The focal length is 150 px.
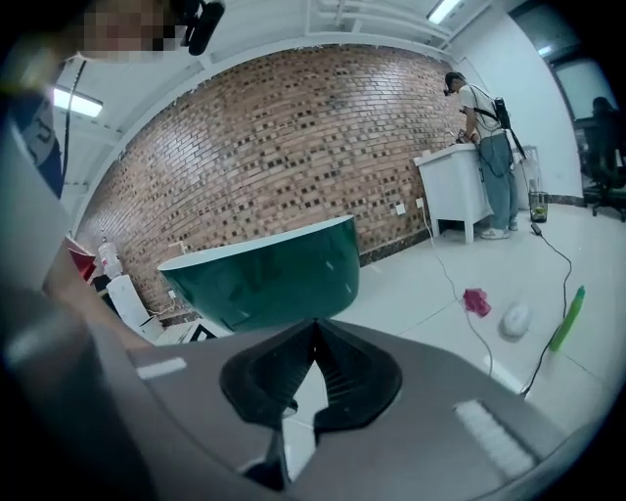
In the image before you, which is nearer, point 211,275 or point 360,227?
point 211,275

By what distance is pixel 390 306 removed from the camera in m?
0.724

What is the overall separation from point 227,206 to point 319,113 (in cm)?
113.6

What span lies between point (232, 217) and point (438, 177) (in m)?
1.832

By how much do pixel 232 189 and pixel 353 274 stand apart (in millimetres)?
1159

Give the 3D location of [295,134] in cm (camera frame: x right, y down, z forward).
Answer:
(-17.2, -92.9, 106.2)

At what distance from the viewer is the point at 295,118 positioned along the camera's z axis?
103.1cm

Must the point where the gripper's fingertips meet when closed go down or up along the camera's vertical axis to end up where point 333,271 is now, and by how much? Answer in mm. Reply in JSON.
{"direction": "down", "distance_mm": 78}

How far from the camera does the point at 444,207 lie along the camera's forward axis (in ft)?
3.542

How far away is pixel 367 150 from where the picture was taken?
1.131 metres

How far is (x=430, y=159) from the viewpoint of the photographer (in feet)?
3.212

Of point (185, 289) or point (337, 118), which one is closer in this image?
point (185, 289)

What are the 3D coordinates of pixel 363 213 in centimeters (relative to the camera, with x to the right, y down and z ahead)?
(40.9, -27.8, 124.3)

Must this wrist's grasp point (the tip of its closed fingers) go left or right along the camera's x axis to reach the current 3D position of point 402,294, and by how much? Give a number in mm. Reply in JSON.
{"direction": "right", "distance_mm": 515}

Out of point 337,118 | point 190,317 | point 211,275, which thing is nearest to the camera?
point 211,275

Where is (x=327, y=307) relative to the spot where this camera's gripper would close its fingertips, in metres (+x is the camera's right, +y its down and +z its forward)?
(0.067, 0.292, 0.679)

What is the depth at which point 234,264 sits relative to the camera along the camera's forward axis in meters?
0.583

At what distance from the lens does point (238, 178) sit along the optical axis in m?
1.095

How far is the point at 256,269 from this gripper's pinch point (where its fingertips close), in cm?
56.9

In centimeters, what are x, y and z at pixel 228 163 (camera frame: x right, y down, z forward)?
(-75.1, -69.8, 106.0)

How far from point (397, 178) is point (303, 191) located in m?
0.871

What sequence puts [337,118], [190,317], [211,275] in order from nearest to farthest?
[211,275] → [337,118] → [190,317]

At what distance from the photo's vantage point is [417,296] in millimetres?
703

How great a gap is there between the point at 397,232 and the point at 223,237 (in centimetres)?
159.9

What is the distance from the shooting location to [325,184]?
3.833 feet

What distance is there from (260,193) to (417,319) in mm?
1337
